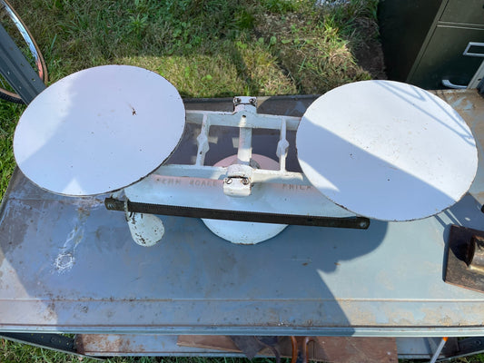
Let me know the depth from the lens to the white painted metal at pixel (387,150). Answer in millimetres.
About 643 mm

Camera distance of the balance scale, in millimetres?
About 648 mm

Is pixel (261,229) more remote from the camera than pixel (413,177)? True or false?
True

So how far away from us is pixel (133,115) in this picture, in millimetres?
About 676 mm

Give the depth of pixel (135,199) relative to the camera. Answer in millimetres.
About 736 mm

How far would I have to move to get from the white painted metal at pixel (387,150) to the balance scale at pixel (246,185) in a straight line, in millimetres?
About 192 mm

